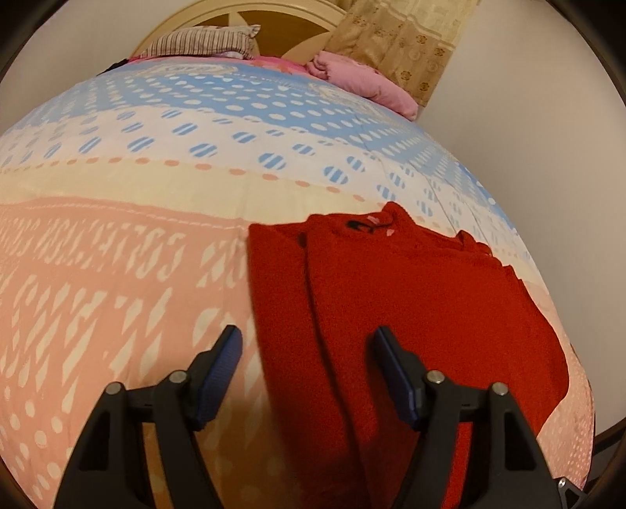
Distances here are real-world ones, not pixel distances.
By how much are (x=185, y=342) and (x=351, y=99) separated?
937 mm

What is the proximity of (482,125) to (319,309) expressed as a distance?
185.7 centimetres

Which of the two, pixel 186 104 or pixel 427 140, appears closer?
pixel 186 104

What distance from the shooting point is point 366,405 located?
100 mm

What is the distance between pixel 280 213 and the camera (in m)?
0.187

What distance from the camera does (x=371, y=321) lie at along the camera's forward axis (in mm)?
135

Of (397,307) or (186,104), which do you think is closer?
(397,307)

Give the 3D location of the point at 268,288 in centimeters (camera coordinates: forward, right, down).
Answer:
(13.6, -2.1, 1.2)

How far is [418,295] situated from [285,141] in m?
0.234

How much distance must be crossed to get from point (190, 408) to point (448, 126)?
2.085 m

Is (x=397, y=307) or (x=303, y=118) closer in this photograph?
(x=397, y=307)

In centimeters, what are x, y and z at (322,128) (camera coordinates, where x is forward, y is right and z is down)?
(36.0, 2.8, -23.7)

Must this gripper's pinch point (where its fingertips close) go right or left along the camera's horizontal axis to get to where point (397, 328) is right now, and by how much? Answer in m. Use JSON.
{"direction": "right", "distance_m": 0.058}

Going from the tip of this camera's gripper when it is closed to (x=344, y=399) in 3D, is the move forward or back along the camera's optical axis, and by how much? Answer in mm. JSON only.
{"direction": "back", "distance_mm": 29}

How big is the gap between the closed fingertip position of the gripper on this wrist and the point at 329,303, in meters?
0.020

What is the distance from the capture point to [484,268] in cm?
23.4

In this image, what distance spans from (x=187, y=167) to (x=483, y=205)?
65.0 centimetres

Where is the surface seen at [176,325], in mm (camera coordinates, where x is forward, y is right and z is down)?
(111, -68, 30)

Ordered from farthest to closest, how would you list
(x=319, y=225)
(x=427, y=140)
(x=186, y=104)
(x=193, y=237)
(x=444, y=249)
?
(x=427, y=140) > (x=186, y=104) > (x=444, y=249) > (x=319, y=225) > (x=193, y=237)

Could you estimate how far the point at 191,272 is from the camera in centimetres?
13.1

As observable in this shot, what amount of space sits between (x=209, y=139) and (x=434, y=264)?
262 millimetres

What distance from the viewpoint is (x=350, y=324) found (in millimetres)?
129

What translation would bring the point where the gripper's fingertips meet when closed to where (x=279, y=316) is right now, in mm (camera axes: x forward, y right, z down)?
(-4, -14, -9)

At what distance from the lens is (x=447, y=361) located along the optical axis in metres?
0.135

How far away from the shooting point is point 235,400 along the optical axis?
99mm

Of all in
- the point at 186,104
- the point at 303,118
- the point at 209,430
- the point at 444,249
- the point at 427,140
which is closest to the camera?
the point at 209,430

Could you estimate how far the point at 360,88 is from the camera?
2.777 feet
